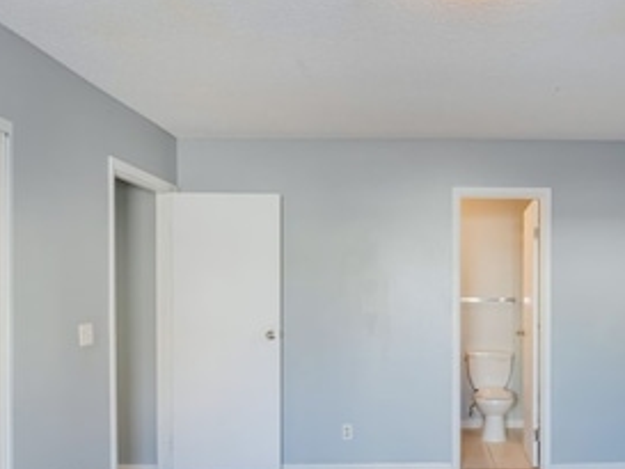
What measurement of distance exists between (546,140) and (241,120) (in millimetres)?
2040

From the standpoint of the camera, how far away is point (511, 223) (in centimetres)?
510

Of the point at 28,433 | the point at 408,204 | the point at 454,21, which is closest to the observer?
the point at 454,21

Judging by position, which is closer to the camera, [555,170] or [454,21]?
[454,21]

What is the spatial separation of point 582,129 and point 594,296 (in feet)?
3.75

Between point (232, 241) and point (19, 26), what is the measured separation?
1599 millimetres

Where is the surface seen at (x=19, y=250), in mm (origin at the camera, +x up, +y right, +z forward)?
(-117, -1210, 2783)

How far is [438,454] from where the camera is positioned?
11.5 feet

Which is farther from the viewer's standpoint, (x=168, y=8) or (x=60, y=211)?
(x=60, y=211)

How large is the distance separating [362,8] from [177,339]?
258 centimetres

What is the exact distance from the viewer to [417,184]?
3.82m

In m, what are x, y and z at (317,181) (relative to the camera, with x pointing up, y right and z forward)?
(0.34, 0.10, 4.00)

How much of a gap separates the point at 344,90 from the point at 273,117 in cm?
67

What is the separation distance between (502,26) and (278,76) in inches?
47.3

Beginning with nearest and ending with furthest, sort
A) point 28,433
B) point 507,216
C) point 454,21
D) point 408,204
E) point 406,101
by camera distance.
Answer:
point 454,21, point 28,433, point 406,101, point 408,204, point 507,216

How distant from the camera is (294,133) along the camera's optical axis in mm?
3948

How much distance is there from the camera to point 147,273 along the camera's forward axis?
4.17m

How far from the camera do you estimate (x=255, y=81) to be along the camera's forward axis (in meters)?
3.12

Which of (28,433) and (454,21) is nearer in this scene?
(454,21)

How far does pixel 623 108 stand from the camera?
2.97 meters

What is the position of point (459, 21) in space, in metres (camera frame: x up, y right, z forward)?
(0.86, 0.63, 2.28)

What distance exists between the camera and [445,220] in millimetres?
3731

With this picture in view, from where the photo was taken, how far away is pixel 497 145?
12.3 ft
